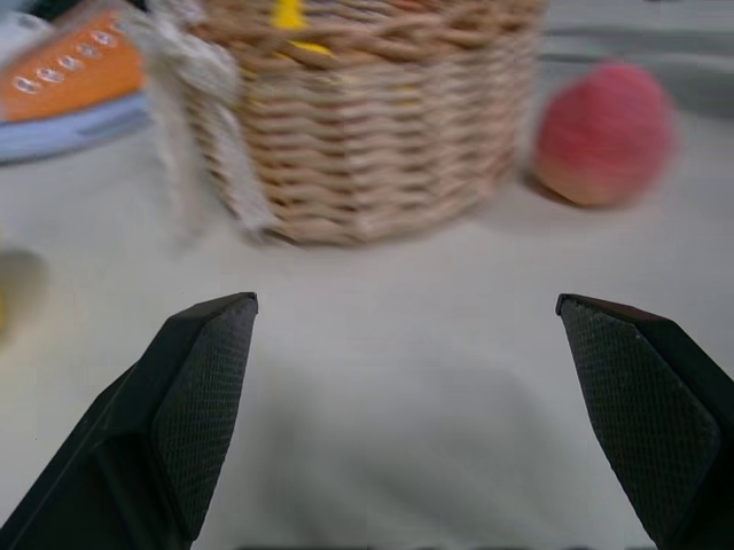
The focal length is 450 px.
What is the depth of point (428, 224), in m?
0.228
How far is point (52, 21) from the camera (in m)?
0.447
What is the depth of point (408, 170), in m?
0.205
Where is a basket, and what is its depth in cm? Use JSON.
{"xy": [367, 126], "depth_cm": 18.7}
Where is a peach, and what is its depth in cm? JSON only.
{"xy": [604, 135], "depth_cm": 21.3}
